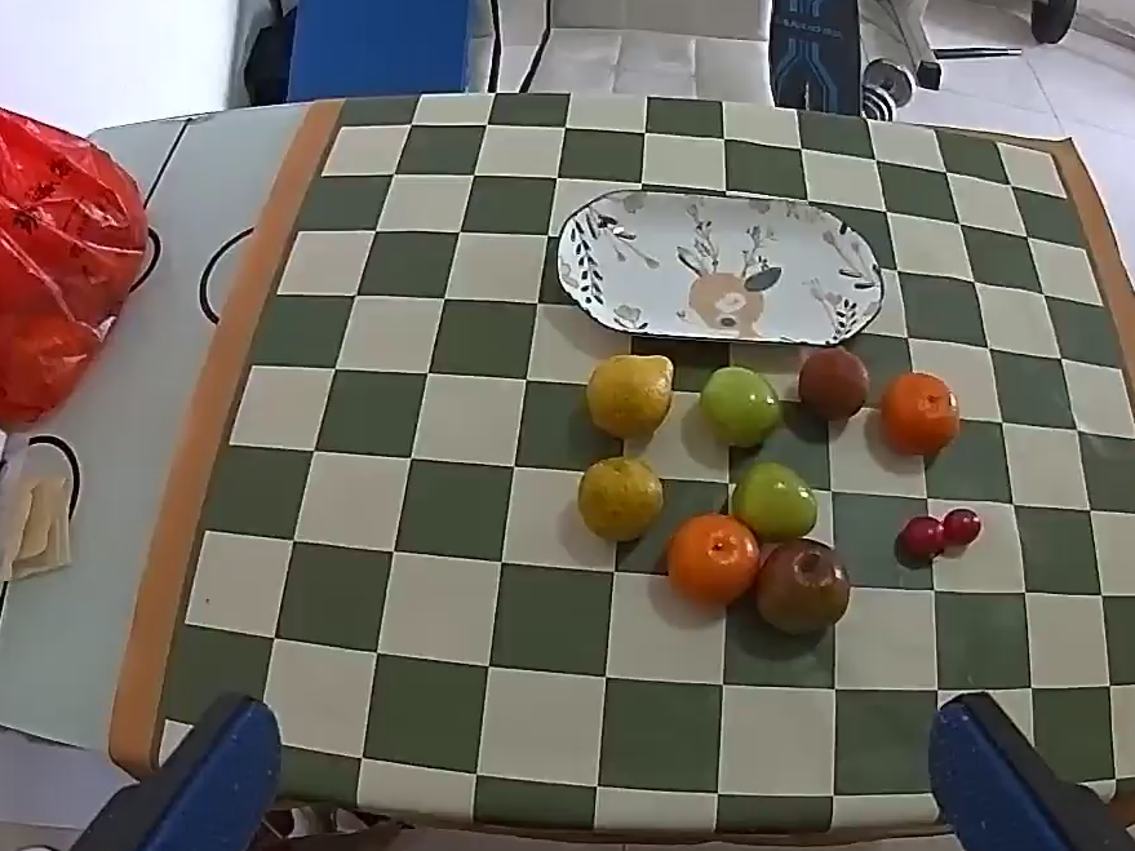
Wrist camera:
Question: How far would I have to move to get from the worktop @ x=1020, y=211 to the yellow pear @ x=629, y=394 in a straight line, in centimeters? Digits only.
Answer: 48.8

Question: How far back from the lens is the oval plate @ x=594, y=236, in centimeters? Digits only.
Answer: 65.2

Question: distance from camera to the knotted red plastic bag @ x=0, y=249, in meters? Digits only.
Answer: 0.476

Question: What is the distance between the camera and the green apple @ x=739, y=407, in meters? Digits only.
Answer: 0.552

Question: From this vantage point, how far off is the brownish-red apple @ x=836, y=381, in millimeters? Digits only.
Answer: 556

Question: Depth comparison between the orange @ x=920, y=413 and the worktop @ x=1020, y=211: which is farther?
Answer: worktop

